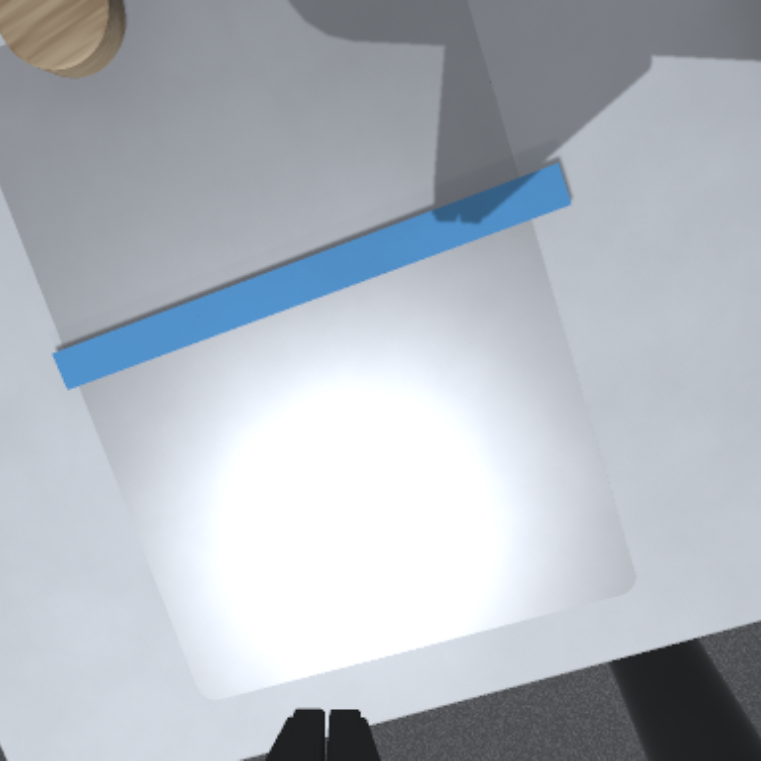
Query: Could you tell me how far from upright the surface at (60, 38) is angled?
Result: 90 degrees
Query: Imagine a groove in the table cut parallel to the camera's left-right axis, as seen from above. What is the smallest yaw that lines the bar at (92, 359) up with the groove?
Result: 20 degrees
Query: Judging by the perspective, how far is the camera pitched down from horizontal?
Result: 79 degrees
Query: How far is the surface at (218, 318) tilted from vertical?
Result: 90 degrees
